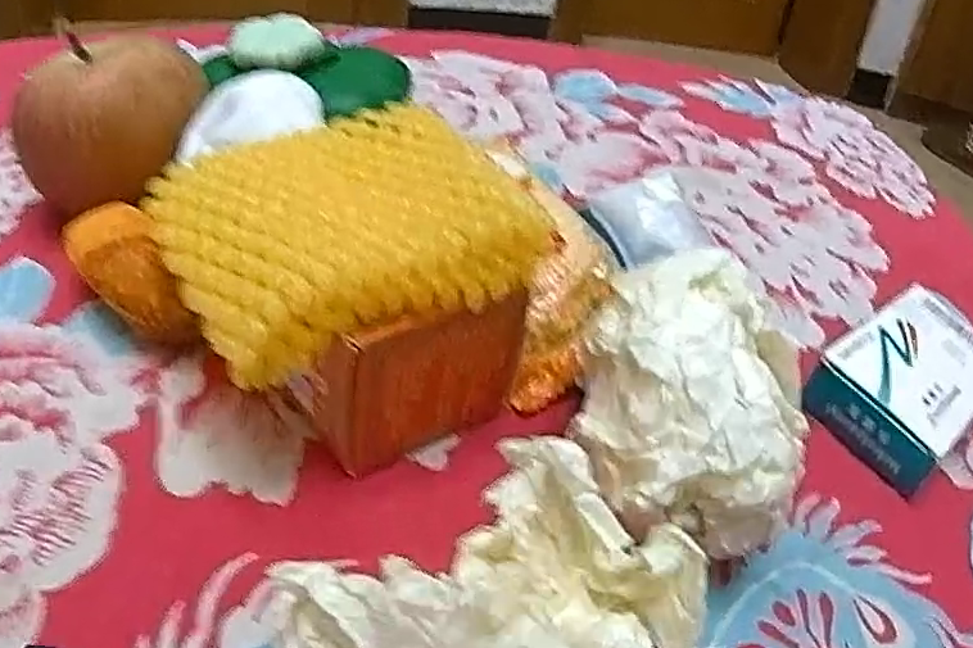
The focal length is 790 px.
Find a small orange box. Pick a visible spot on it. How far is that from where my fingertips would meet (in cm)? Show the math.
Where the fingertips would meet: at (383, 642), depth ≈ 13.1 cm
Small orange box: at (404, 384), depth ≈ 17.8 cm
Forward = object depth − fingertip depth = 17.8 − 13.1 = 4.7 cm
Right of the fingertips ≈ 0.5 cm
Down from the fingertips ≈ -4.7 cm
Straight-line distance = √(forward² + right² + down²) = √(4.7² + 0.5² + (-4.7)²) = 6.7 cm
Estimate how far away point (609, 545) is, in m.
0.131
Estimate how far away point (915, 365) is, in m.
0.211
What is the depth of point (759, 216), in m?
0.299
